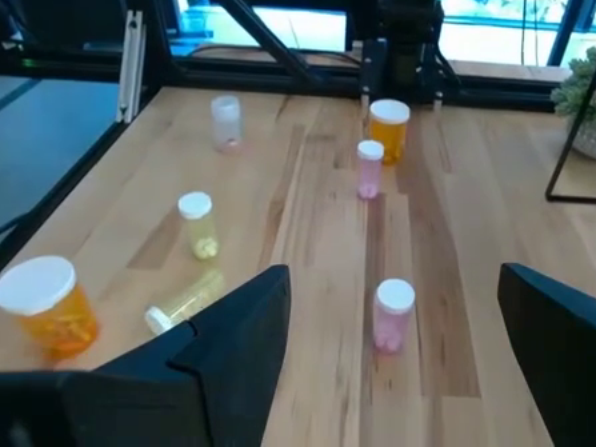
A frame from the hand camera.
[request] What direction, left or right, puts the gripper in line with the white round cap near (39, 280)?
[reply] Left
[request] How far ahead along the tool axis is the pink bottle near (395, 292) from the TCP? Round it. Don't use digits.
[reply] Seventeen centimetres
[request] What's the along-axis gap between the gripper tips and the white round cap near (39, 280)? Round it. Don't use digits.
[reply] Fifteen centimetres
